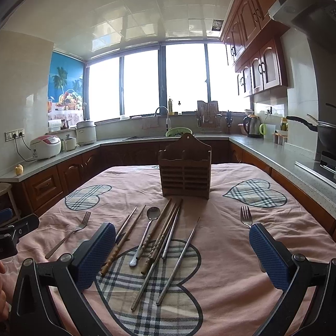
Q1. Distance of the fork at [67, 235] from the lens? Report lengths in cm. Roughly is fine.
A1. approx. 30 cm

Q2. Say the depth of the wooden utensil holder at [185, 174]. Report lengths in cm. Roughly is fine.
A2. approx. 42 cm

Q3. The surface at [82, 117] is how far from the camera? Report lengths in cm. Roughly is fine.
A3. approx. 218 cm

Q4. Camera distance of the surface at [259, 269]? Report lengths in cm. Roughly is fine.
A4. approx. 18 cm

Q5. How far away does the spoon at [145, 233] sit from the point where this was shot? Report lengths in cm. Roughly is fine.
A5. approx. 30 cm

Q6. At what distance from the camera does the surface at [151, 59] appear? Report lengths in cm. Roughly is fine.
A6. approx. 188 cm

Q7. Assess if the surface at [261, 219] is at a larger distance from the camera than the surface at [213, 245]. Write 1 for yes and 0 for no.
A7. 1

